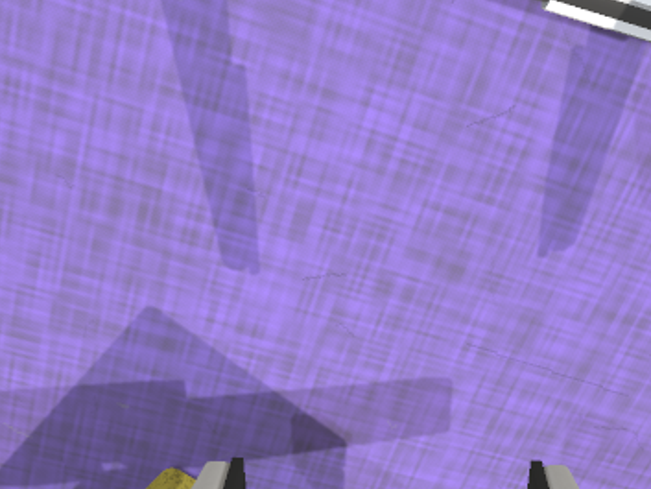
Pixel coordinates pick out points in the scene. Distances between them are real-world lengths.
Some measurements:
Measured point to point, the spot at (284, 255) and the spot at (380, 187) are 2.8cm apart.
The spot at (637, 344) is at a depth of 17.4cm.
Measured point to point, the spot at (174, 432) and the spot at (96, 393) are 2.2cm apart.
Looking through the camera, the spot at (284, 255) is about 16.8cm away.
